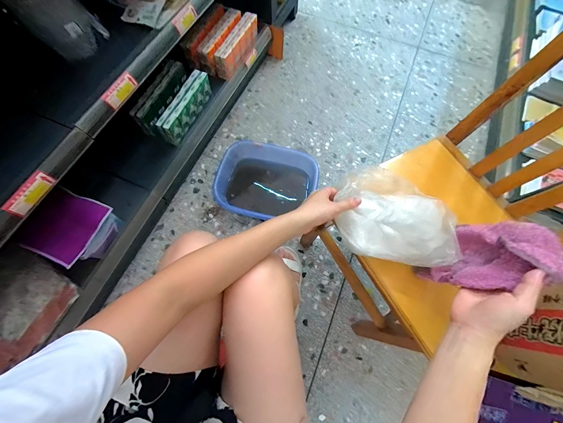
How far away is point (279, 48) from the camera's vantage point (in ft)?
3.906

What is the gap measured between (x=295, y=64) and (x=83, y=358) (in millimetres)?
1378

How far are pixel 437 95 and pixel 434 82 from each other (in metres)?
0.091

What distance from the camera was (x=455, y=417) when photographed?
29.1cm

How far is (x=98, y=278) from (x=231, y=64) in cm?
89.1

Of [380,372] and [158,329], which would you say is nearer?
[158,329]

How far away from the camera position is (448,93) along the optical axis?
1.186m

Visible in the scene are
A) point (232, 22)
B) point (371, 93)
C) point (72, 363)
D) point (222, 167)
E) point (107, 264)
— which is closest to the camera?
point (72, 363)

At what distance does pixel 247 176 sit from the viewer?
3.066 feet

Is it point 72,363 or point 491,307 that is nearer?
point 72,363

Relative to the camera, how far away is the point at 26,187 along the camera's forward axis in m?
0.493

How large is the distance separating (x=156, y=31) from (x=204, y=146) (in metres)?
0.401

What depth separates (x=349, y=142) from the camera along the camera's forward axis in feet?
3.517

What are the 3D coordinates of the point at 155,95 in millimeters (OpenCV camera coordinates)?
(-440, -405, 851)

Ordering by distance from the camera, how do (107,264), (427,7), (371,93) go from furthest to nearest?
(427,7) > (371,93) > (107,264)

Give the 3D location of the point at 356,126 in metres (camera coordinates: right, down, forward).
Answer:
(0.341, -0.385, 1.110)

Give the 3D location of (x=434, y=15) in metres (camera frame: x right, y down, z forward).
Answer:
(0.896, -1.143, 1.428)

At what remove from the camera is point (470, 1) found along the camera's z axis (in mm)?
1460

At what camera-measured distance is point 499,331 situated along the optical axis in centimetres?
30.5

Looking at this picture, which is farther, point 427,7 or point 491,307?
point 427,7

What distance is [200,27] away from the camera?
966 mm

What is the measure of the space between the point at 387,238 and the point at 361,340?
500mm

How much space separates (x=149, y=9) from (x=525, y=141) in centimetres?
95.6
